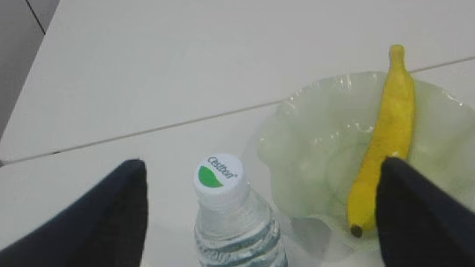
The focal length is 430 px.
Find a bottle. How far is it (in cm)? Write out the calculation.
Location: (241, 255)
Endpoints: (195, 238), (277, 223)
Size in the image = sqrt((277 - 195)^2 + (238 - 223)^2) = 83 px
Actual size ≈ 5.5 cm
Depth = focal length * actual size / size in the image = 430 * 5.5 / 83 = 28.5 cm
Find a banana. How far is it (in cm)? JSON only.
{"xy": [392, 133], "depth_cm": 44.4}
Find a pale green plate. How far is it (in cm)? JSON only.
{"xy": [314, 141], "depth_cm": 48.7}
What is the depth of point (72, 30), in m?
0.806
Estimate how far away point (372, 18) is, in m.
0.694
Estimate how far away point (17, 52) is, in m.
1.119
